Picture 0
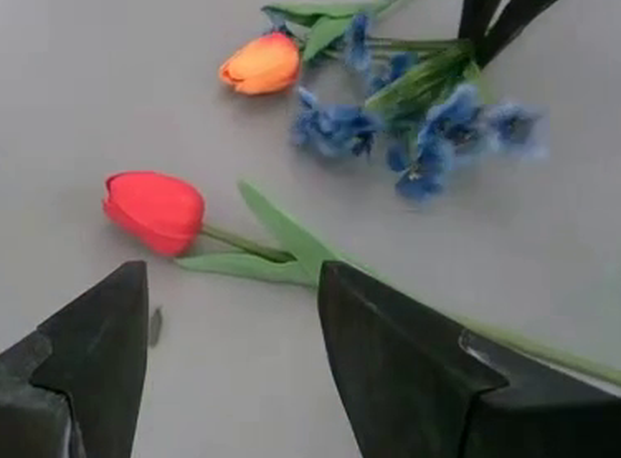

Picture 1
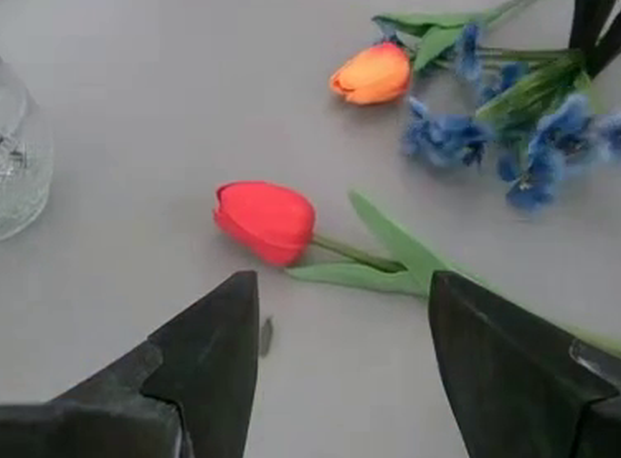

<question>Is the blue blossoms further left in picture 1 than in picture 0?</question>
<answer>no</answer>
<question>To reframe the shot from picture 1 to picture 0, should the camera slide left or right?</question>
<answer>right</answer>
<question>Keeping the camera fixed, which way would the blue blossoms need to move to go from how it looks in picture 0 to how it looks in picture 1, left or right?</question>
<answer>right</answer>
